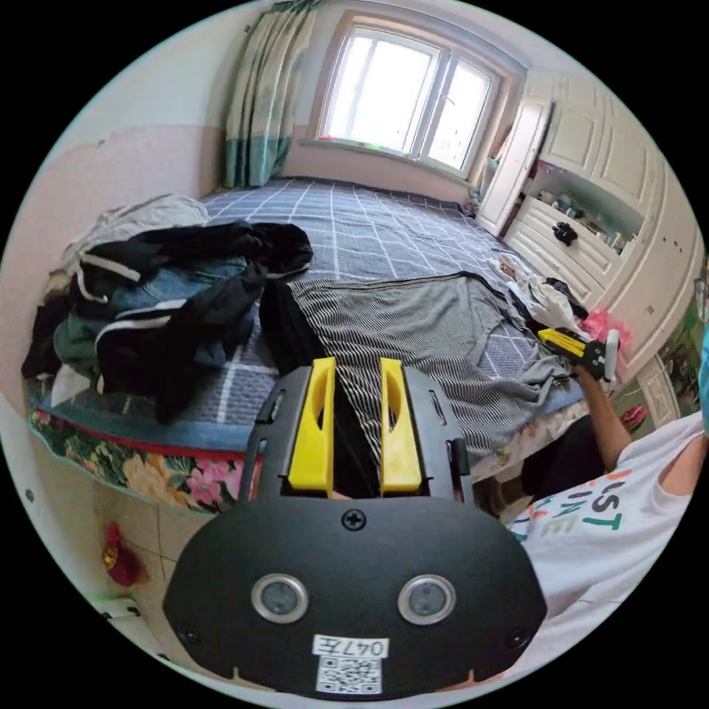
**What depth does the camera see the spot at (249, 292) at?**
0.270 metres

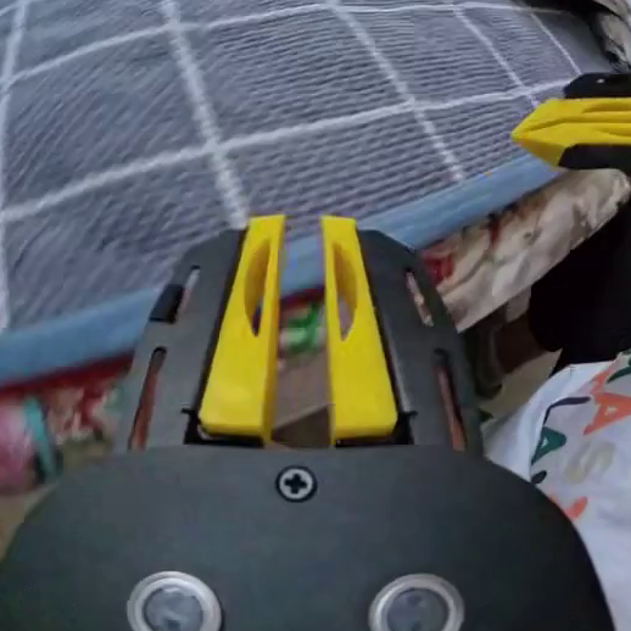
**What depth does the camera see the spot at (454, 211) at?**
0.209 metres

